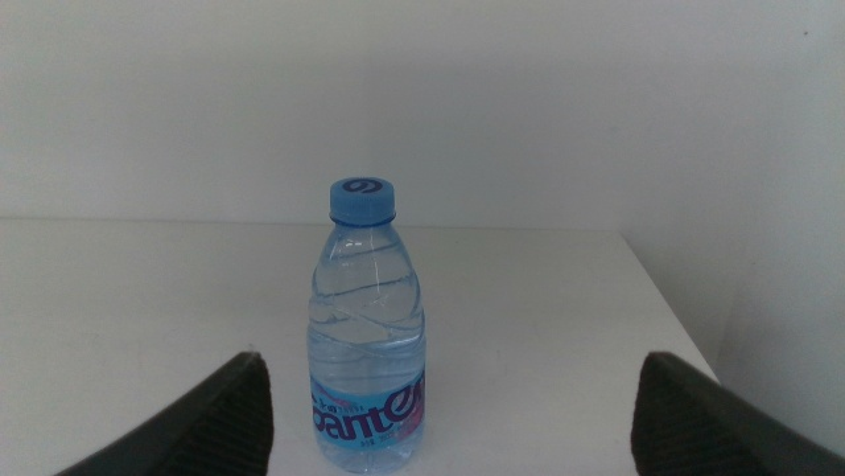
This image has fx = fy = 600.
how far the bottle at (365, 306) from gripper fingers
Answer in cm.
approximately 19.4 cm
